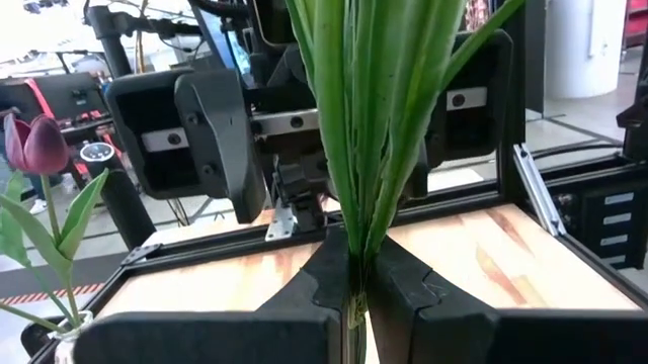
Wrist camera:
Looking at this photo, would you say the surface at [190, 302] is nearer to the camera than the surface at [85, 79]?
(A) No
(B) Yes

(B) Yes

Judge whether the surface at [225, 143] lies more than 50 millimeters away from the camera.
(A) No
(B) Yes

(B) Yes

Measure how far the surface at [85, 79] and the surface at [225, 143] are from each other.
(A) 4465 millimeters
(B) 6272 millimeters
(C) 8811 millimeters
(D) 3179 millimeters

(A) 4465 millimeters

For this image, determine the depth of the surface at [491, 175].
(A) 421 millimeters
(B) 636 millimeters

(B) 636 millimeters

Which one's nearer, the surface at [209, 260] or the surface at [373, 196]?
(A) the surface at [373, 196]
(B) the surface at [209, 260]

(A) the surface at [373, 196]

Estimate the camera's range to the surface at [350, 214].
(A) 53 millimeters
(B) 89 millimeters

(B) 89 millimeters

